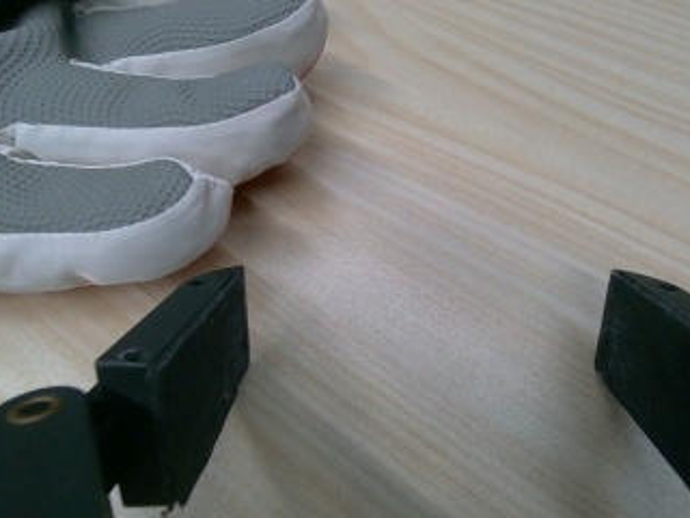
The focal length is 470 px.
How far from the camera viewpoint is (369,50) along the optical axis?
15.8 cm

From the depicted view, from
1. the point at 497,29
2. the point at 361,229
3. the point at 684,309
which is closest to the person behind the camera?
the point at 684,309

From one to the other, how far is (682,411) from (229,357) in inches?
2.85

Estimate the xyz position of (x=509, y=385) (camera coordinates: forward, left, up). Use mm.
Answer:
(101, -37, -28)

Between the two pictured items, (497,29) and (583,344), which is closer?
(583,344)

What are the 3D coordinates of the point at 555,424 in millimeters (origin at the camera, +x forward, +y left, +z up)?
(96, -45, -35)

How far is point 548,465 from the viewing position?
0.304ft

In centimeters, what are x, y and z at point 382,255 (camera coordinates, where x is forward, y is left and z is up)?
(11.9, -1.0, 0.1)

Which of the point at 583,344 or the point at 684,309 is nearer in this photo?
the point at 684,309

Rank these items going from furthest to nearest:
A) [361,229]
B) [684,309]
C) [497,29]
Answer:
[497,29]
[361,229]
[684,309]

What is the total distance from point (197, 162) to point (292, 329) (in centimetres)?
4.4

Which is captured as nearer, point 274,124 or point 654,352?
point 654,352

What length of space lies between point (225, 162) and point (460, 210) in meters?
0.061

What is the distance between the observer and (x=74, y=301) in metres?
0.119

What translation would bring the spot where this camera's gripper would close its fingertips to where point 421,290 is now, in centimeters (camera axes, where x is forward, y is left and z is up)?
(0.2, -0.2, -0.1)

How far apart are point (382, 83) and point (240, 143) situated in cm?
6.2

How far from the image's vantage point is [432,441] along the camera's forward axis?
3.81 inches

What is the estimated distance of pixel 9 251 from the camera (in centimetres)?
9.8

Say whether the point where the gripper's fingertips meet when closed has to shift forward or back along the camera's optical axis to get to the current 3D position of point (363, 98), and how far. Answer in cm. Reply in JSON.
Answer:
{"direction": "forward", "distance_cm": 3.6}

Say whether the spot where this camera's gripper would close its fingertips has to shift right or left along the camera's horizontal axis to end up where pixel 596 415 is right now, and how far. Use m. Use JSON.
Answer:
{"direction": "right", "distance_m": 0.037}

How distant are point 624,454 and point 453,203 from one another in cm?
7.0

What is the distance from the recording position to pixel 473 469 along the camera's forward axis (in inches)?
3.68

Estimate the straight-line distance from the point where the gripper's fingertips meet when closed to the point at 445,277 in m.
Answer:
0.009

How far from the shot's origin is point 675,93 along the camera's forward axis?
14.1 cm

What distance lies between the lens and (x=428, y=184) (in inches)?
5.09

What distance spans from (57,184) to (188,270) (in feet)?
0.111

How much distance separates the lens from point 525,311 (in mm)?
109
